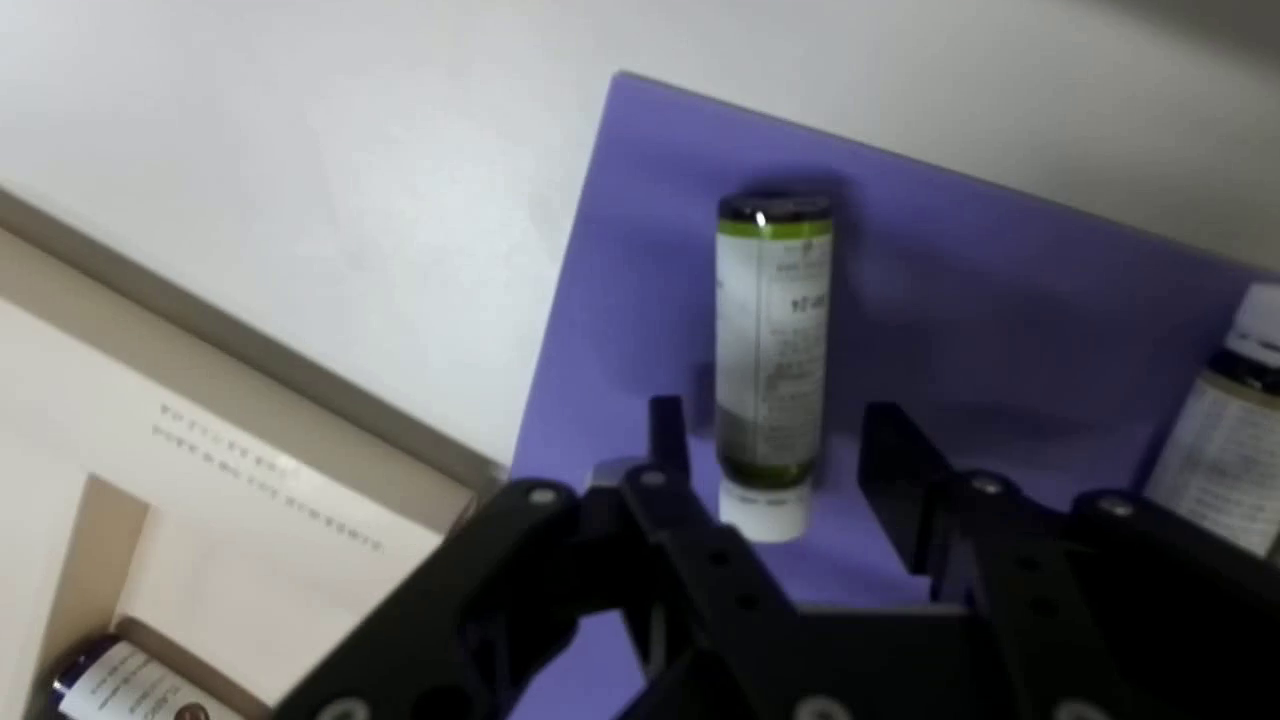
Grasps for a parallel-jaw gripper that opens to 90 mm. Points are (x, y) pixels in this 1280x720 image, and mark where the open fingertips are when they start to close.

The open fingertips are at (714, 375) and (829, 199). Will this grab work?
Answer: No

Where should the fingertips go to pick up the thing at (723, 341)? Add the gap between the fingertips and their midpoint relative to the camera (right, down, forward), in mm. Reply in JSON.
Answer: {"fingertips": [[673, 365], [871, 367]], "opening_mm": 46, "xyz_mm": [30, 1, 175]}

